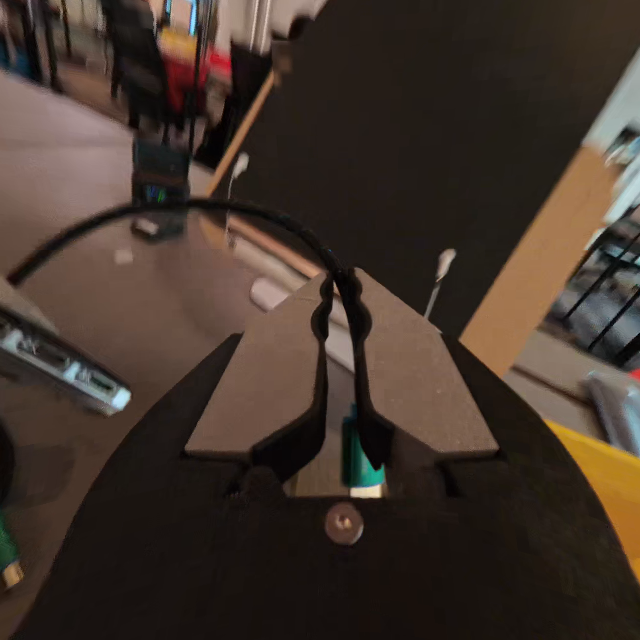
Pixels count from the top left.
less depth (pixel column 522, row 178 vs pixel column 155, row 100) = pixel column 522, row 178
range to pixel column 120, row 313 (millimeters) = 331
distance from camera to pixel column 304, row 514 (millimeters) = 53
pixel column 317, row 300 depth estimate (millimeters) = 111
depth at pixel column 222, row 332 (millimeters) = 348
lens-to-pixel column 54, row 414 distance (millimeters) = 244
